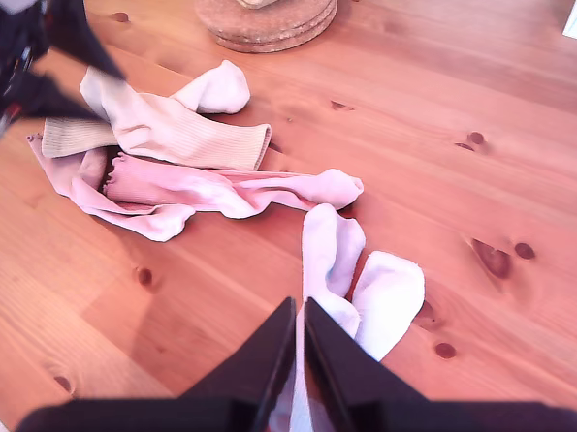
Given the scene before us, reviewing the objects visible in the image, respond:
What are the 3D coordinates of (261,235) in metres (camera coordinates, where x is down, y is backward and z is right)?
(0.018, -0.387, -0.024)

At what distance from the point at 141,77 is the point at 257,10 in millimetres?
167

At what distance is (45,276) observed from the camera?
38.8 centimetres

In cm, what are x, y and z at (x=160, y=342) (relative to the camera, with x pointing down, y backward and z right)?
(9.7, -33.9, -9.8)

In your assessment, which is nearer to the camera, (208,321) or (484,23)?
(208,321)

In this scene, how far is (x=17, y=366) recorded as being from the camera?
34.0 centimetres

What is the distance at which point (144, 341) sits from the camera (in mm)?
340

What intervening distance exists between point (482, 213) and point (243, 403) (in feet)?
1.165

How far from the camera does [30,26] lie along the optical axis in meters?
0.326

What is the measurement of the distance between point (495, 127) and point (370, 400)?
420 millimetres

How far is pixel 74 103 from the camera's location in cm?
36.0

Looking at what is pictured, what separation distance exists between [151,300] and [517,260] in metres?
0.294

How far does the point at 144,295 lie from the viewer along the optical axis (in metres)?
0.365

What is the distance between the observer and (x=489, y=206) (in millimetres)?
377

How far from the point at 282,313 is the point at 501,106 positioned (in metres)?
0.422

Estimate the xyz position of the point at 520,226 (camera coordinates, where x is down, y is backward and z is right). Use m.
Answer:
(0.008, -0.362, 0.191)

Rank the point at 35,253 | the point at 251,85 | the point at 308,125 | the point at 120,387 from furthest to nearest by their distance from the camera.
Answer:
the point at 251,85 → the point at 308,125 → the point at 35,253 → the point at 120,387

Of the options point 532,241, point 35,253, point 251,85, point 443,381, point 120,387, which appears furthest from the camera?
point 251,85

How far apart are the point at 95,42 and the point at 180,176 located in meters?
0.135

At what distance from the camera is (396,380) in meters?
0.084

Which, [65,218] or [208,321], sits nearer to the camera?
[208,321]

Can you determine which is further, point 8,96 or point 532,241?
point 532,241

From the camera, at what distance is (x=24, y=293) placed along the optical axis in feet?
1.245
